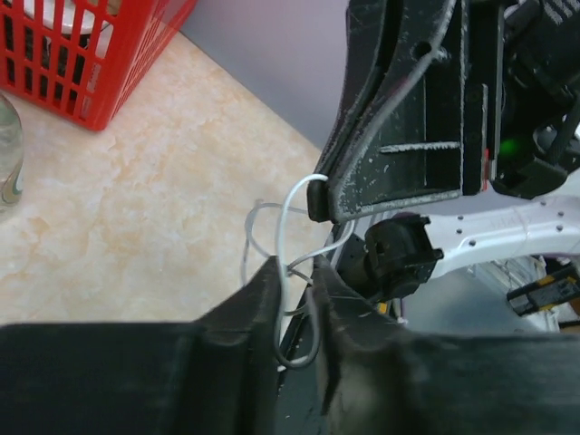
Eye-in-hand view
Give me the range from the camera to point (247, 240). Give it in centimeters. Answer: 46.5
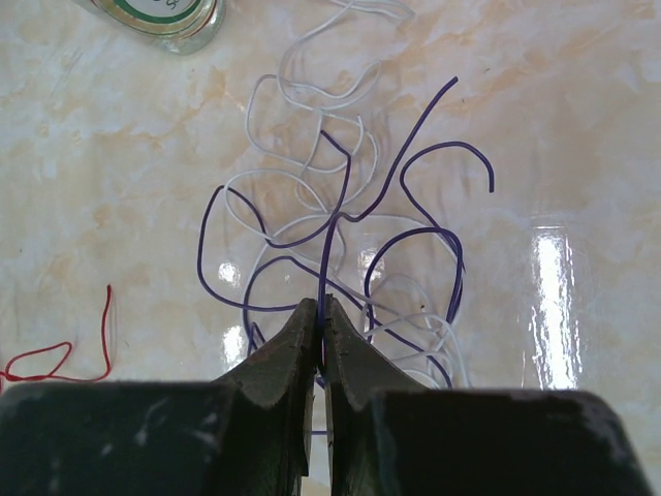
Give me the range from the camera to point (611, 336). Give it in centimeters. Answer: 17.8
